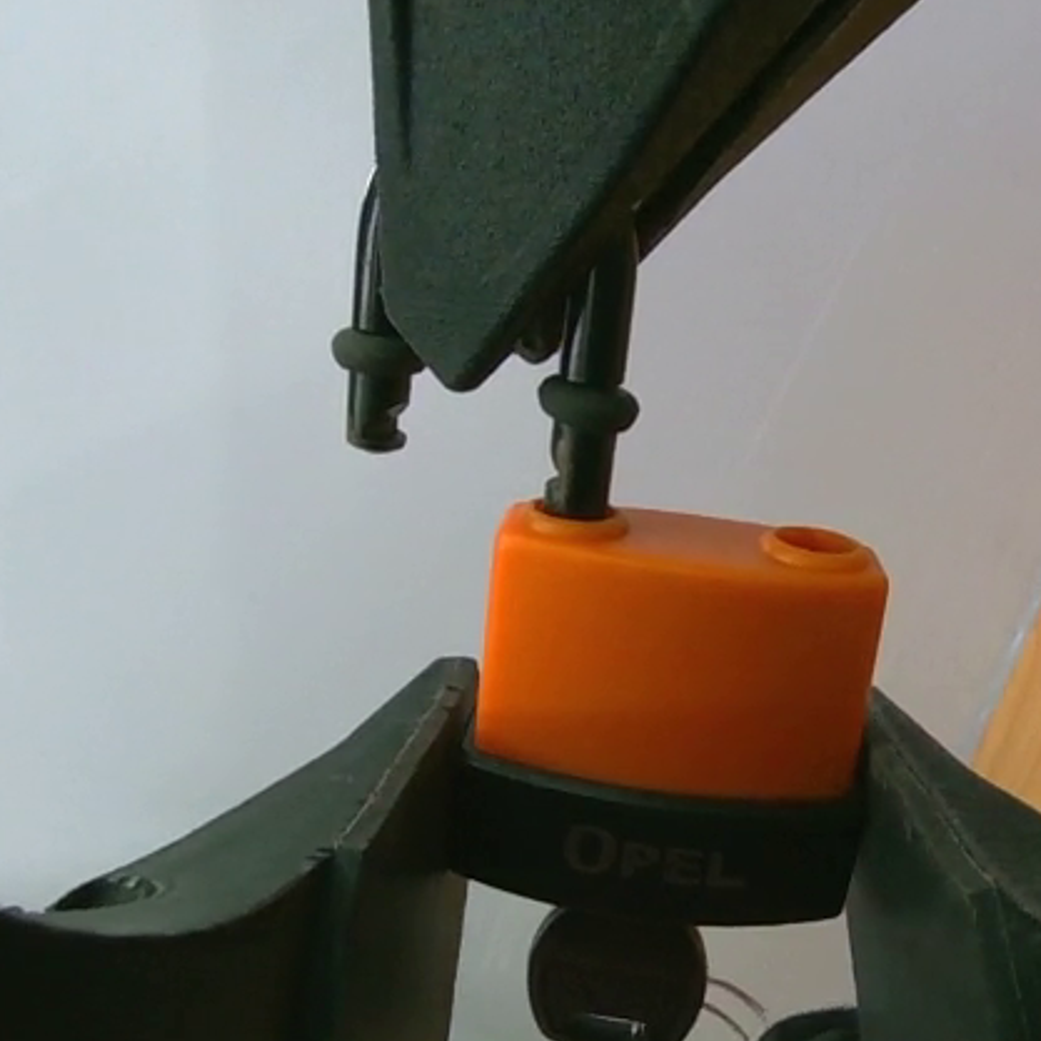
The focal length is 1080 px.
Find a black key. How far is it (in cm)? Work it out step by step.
Position in the image: (612, 979)
Edges: (526, 976), (703, 994)
Size in pixels = √((703 - 526)² + (994 - 976)²) = 178 px
True size ≈ 2.0 cm
Distance from the camera = focal length × true size / size in pixels = 1080 × 2.0 / 178 = 12.1 cm
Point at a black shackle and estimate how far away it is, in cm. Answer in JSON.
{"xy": [600, 375], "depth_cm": 10.9}
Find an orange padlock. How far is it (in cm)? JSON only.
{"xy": [685, 662], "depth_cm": 11.1}
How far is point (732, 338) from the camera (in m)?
0.714
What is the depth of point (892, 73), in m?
0.746
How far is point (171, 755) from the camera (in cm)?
61.4
